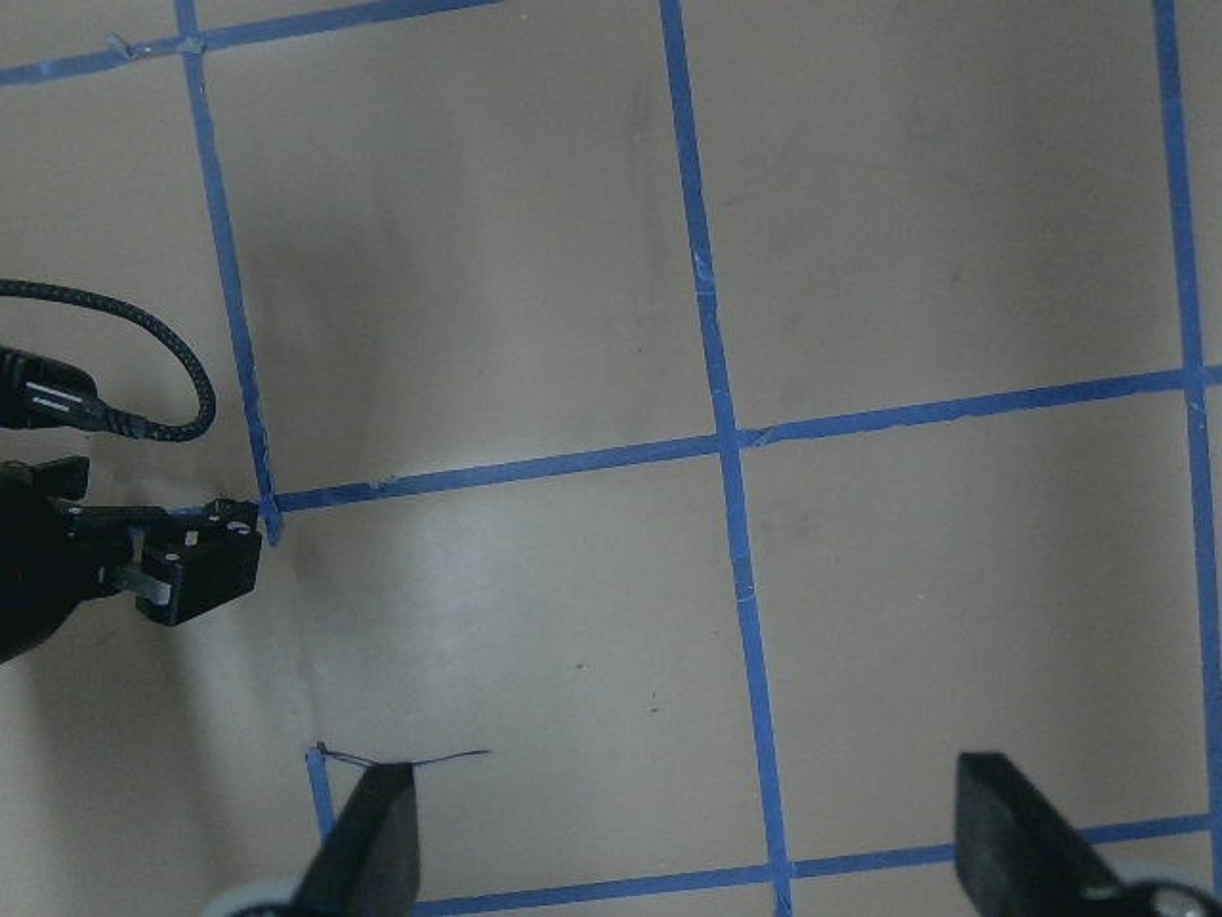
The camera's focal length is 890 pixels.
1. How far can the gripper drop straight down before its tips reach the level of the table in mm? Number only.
310
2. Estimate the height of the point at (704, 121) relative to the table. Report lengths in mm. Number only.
0
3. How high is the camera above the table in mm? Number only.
463
